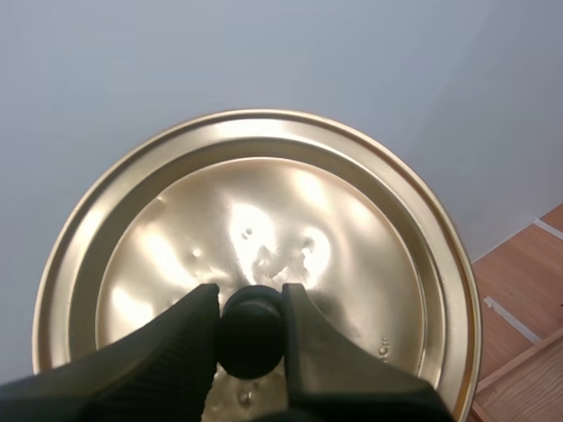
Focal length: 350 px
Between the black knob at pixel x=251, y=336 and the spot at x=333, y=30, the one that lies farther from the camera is the spot at x=333, y=30.
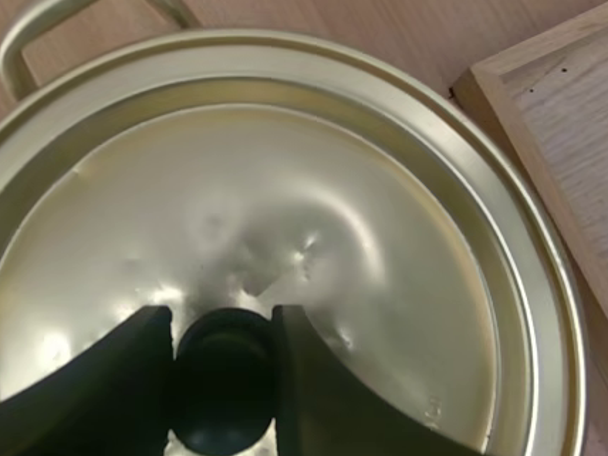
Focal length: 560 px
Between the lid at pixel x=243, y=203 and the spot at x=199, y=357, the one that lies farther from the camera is the lid at pixel x=243, y=203.
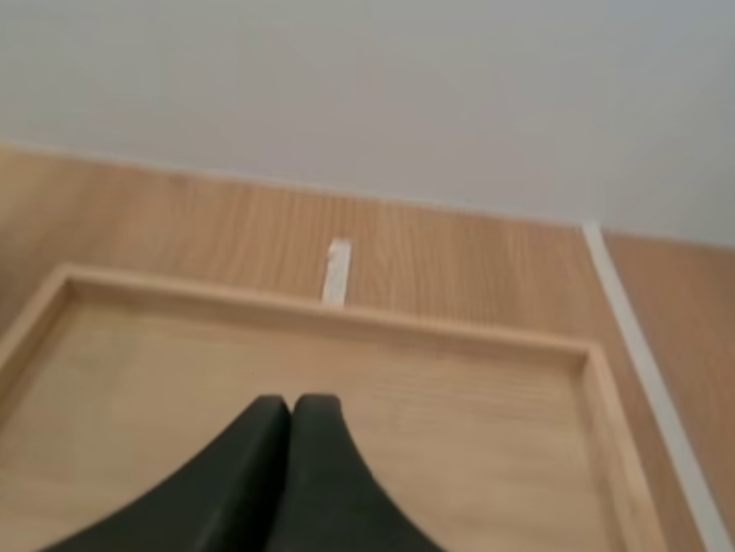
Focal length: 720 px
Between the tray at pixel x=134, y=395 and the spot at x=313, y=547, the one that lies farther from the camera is the tray at pixel x=134, y=395.
